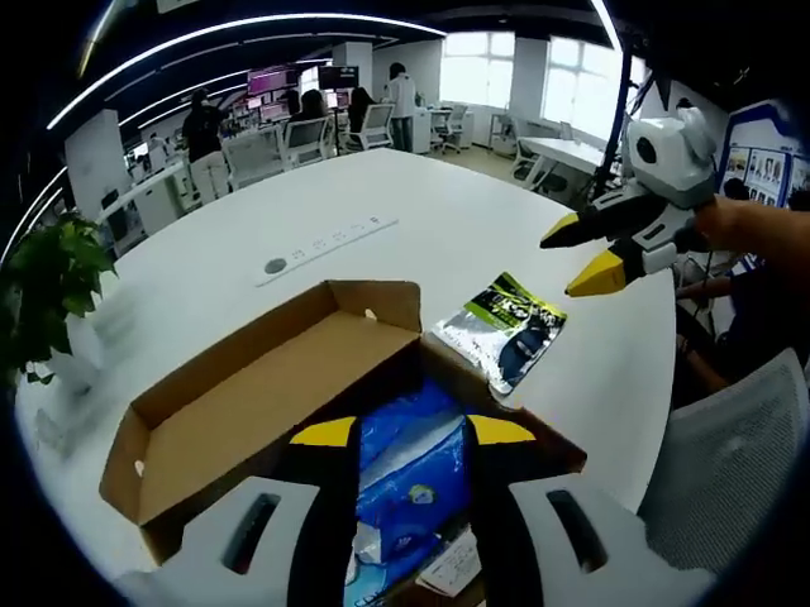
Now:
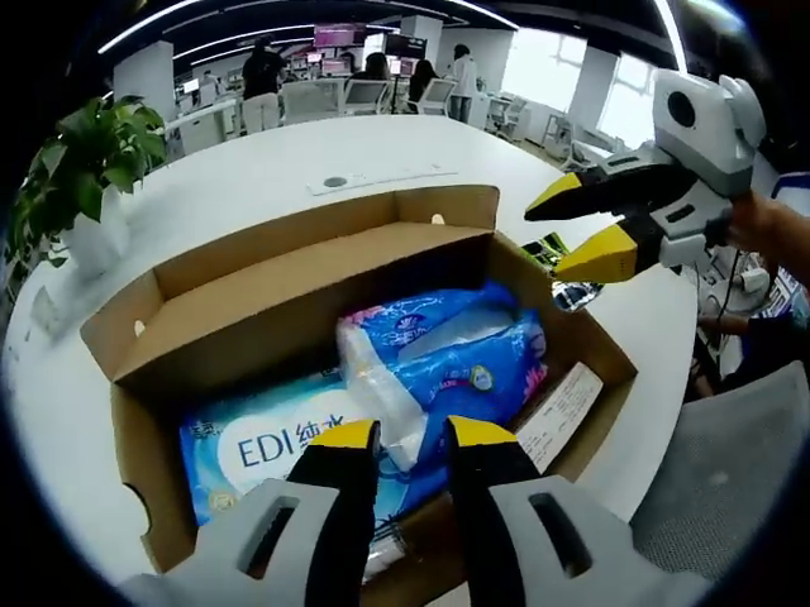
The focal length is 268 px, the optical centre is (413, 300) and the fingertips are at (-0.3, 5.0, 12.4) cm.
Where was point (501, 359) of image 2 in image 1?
[441, 474]
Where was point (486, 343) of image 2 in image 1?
[426, 460]
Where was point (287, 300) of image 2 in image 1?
[260, 447]
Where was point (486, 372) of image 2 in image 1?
[426, 489]
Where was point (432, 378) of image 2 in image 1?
[375, 508]
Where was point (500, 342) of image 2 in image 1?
[439, 456]
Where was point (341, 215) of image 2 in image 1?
[282, 318]
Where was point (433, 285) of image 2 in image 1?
[375, 404]
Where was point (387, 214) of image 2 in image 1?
[327, 303]
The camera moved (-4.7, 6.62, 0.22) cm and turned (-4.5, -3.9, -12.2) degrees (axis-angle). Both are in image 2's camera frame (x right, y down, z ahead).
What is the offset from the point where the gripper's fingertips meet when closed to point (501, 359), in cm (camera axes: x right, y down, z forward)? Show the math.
Match in image 1: (441, 474)
Lens distortion: too large to triangulate
Estimated depth ~ 15.0 cm
Right of the camera ~ 5.2 cm
Down from the camera ~ 3.5 cm
Offset = (right, down, depth) - fingertips = (5.2, 3.5, 15.0) - (-0.3, 5.0, 12.4) = (5.5, -1.5, 2.6) cm
Would the fingertips close on that exact spot? no
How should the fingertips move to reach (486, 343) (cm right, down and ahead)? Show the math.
Match in image 1: (426, 460)
Lens distortion: too large to triangulate
Estimated depth ~ 15.3 cm
Right of the camera = (x - centre x) * depth / focal length = (486 - 413) * 15.3 / 268 = 4.2 cm
Down from the camera = (y - centre y) * depth / focal length = (343 - 300) * 15.3 / 268 = 2.5 cm
Offset = (right, down, depth) - fingertips = (4.2, 2.5, 15.3) - (-0.3, 5.0, 12.4) = (4.5, -2.5, 2.9) cm
Would the fingertips close on that exact spot? no
